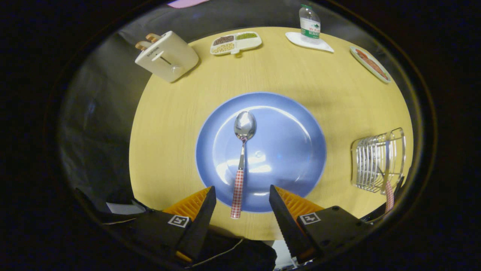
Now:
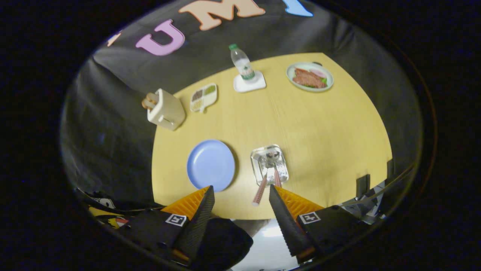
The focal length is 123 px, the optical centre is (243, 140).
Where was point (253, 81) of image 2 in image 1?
[315, 42]
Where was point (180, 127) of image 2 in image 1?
[186, 76]
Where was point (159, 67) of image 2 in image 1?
[178, 15]
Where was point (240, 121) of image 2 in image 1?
[309, 78]
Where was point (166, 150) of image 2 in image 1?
[154, 112]
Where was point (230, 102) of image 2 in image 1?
[285, 52]
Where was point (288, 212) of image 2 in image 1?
on the gripper
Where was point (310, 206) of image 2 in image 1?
on the gripper
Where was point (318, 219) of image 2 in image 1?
on the gripper
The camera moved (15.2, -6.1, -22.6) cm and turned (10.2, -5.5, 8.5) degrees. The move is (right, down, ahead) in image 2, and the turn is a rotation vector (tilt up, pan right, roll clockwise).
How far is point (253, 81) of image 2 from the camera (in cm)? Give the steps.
In image 1: (315, 42)
Lens distortion: too large to triangulate
Depth ~ 46.8 cm
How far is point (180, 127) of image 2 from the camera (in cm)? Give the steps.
In image 1: (186, 76)
Lens distortion: too large to triangulate
Depth ~ 56.7 cm
